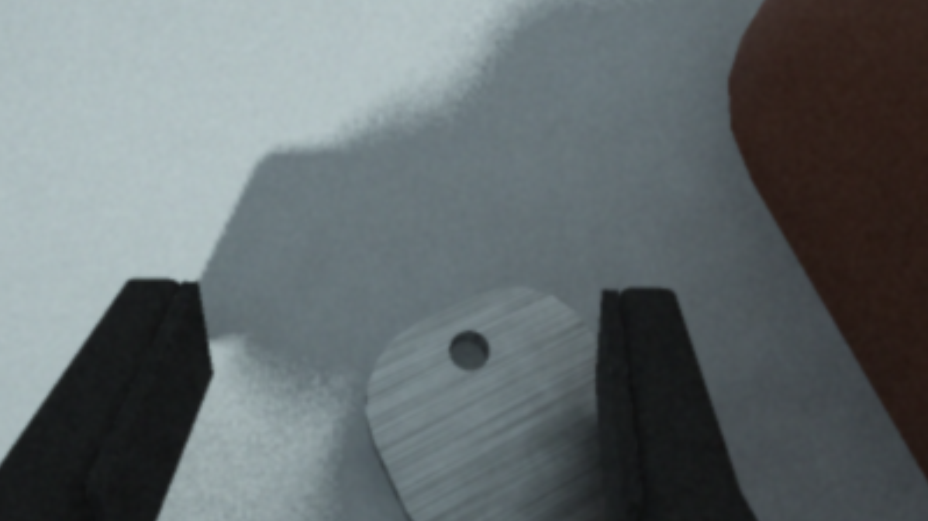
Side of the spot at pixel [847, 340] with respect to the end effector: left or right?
Right.
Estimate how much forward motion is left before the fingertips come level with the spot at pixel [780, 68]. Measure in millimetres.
25 millimetres.
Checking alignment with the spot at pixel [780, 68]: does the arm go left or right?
Right.
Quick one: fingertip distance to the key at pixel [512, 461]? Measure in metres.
0.016 metres.
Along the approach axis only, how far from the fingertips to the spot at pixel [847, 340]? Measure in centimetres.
1.3 centimetres.
